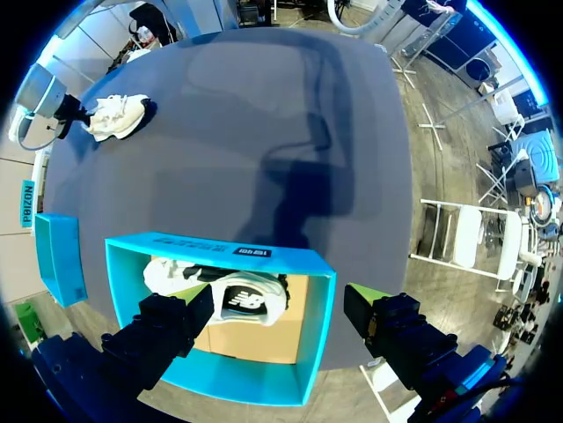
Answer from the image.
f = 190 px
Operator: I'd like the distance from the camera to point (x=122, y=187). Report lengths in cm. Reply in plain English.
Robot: Point (x=122, y=187) appears at a camera distance of 35.2 centimeters.
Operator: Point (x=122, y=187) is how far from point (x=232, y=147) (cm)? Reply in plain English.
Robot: In the real scene, point (x=232, y=147) and point (x=122, y=187) are separated by 32.0 centimeters, point to point.
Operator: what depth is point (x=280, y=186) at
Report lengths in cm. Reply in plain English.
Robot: Along the camera's viewing axis, point (x=280, y=186) is 35.3 centimeters out.
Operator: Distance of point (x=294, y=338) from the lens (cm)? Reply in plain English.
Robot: In this image, the depth of point (x=294, y=338) is roughly 34.9 centimeters.
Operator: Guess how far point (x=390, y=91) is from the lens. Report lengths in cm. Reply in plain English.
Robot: The depth at point (x=390, y=91) is 35.5 centimeters.
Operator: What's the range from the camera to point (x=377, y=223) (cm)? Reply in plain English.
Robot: Looking through the camera, point (x=377, y=223) is about 35.5 centimeters away.
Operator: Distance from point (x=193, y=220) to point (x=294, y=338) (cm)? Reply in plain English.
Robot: The real-world distance between point (x=294, y=338) and point (x=193, y=220) is approximately 33.7 centimeters.
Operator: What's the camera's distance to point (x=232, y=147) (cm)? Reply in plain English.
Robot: The estimated depth of point (x=232, y=147) from the camera is 35.3 centimeters.
